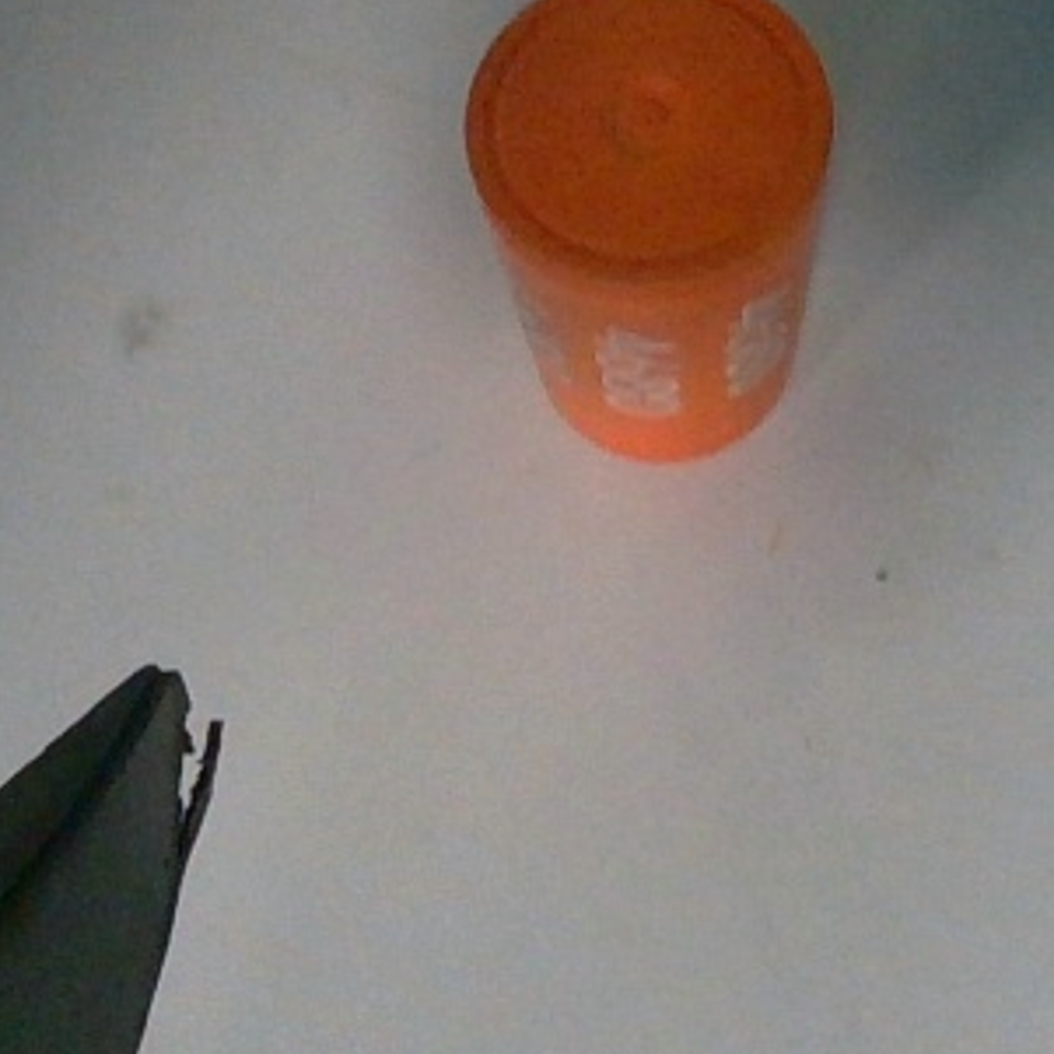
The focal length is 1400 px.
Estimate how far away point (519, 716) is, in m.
0.23
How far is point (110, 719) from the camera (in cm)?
9.1
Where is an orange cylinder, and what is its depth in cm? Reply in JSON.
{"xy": [646, 113], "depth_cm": 17.4}
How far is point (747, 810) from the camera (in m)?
0.22
